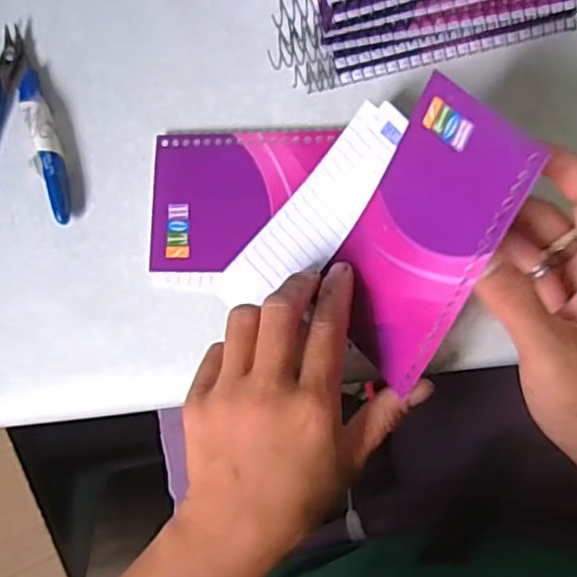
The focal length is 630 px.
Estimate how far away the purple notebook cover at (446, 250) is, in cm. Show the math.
Edges: (497, 114), (359, 350)
Actual span ≈ 12.6 cm
Span in pixels = sqrt((497 - 359)^2 + (350 - 114)^2) = 273 px
Depth = focal length * actual span / span in pixels = 630 * 12.6 / 273 = 29.1 cm
